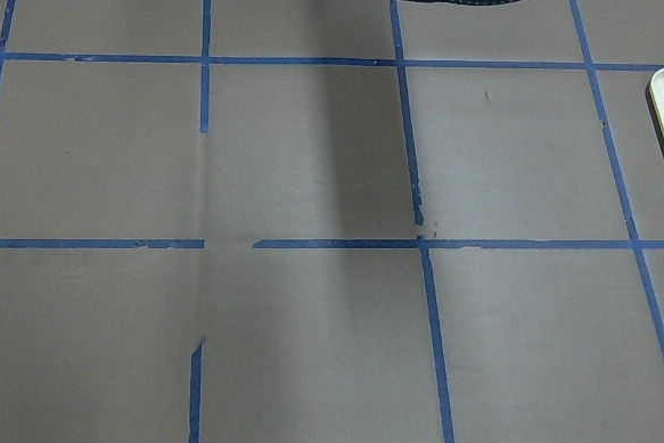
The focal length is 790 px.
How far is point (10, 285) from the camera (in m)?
0.827
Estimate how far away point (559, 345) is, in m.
0.816
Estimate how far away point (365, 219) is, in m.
0.874
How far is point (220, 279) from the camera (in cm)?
83.1
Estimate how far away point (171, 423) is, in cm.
76.1
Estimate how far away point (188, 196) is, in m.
0.876
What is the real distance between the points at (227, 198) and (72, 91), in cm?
23.2
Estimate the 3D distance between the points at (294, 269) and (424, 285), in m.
0.138
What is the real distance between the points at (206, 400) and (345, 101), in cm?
37.7
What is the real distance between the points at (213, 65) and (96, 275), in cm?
28.9
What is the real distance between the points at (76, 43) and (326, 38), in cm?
30.8
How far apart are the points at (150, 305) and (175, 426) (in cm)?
12.2
